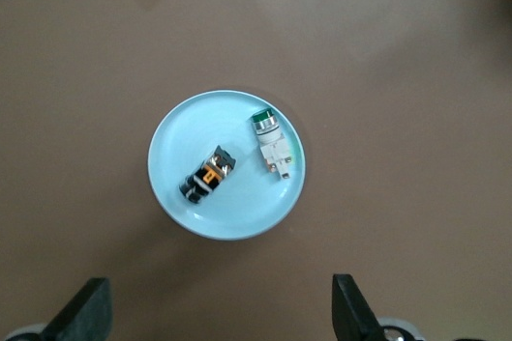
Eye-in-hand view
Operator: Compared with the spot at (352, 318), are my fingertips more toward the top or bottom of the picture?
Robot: Top.
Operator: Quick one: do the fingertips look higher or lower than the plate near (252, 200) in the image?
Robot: Lower.
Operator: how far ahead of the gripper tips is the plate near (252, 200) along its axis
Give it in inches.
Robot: 11.9
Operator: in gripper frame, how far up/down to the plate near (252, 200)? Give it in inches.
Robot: 1.5 down
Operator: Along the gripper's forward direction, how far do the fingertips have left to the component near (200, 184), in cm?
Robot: 26.4
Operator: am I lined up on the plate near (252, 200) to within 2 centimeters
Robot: Nope.
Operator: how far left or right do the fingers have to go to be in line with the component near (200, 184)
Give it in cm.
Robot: 4.4 left
